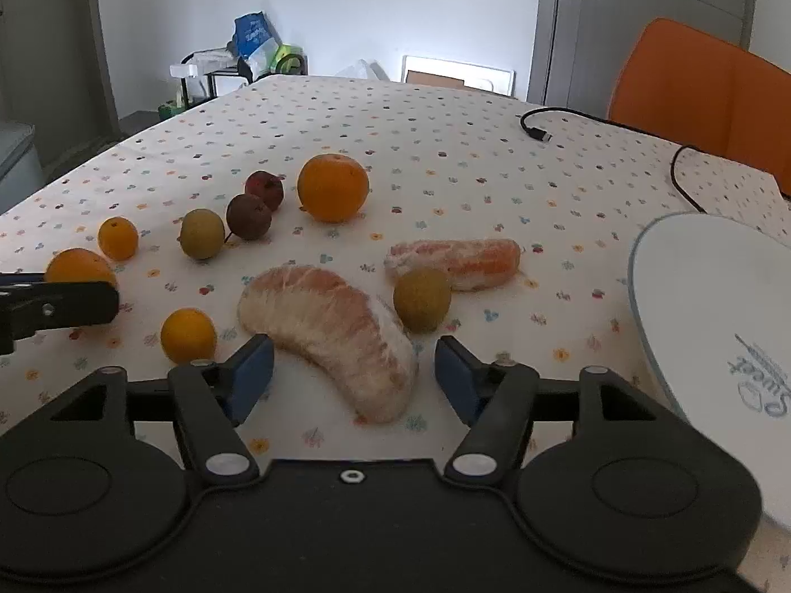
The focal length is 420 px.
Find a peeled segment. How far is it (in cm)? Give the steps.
Position in the image: (310, 312)
Opposite edges: (314, 363), (366, 294)
Size in the image = sqrt((366 - 314)^2 + (363 - 294)^2) = 86 px
Physical size: about 3.4 cm
Distance from the camera = focal length * physical size / size in the image = 420 * 3.4 / 86 = 16.6 cm
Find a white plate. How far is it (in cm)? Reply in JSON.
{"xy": [707, 281], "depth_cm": 17.6}
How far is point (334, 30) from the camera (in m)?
1.672
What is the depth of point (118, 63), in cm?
218.3
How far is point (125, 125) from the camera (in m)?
2.314
